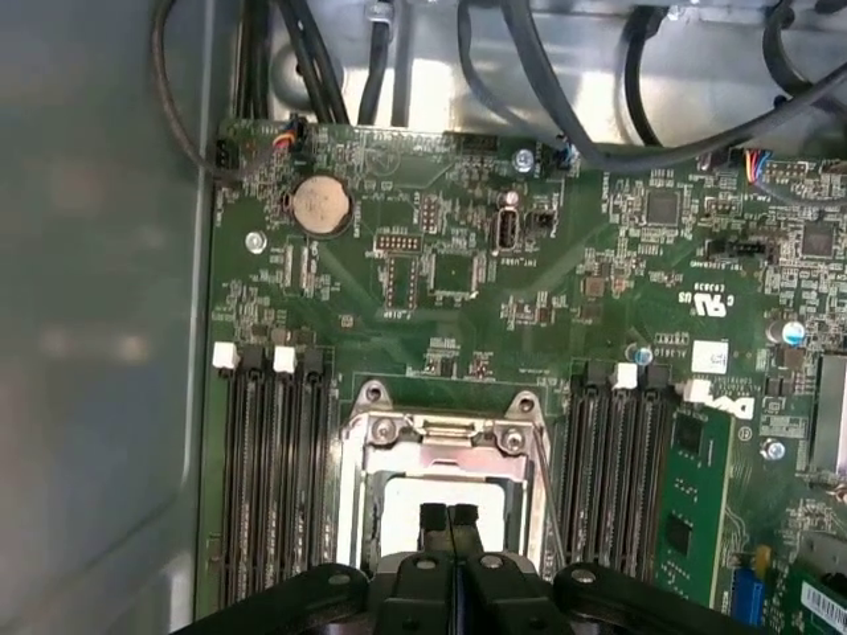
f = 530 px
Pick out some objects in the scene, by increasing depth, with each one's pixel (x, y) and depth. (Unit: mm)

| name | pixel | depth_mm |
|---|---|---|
| metal screw | [581, 576] | 108 |
| black cable | [534, 57] | 132 |
| black cable | [781, 69] | 175 |
| black RAM slot | [657, 409] | 187 |
| metal screw | [514, 441] | 187 |
| metal screw | [384, 430] | 187 |
| metal screw | [523, 160] | 189 |
| metal screw | [256, 242] | 189 |
| metal screw | [773, 450] | 191 |
| green motherboard | [672, 332] | 191 |
| black cable | [643, 23] | 193 |
| black cable | [312, 39] | 195 |
| black cable | [314, 85] | 197 |
| black cable | [380, 39] | 201 |
| black cable | [475, 84] | 201 |

